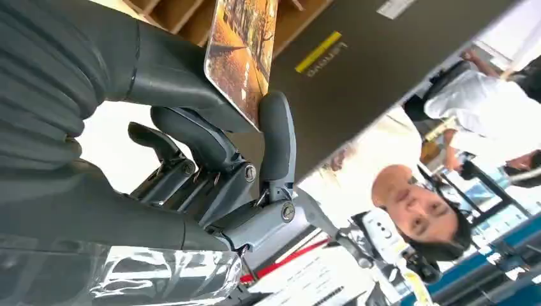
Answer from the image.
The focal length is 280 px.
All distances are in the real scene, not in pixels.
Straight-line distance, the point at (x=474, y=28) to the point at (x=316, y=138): 18 cm.
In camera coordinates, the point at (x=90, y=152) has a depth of 41 cm.
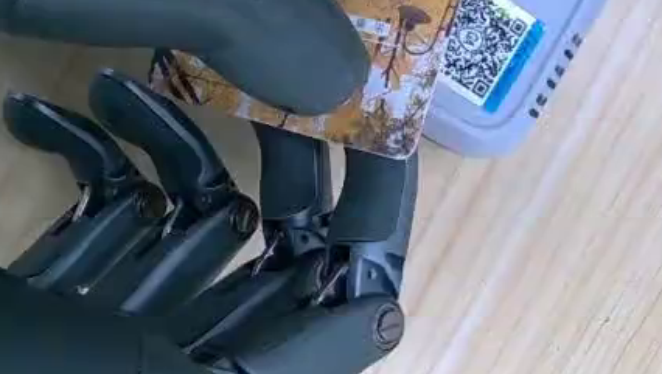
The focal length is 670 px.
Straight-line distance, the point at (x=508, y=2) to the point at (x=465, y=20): 1 cm.
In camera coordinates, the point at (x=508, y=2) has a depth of 15 cm.
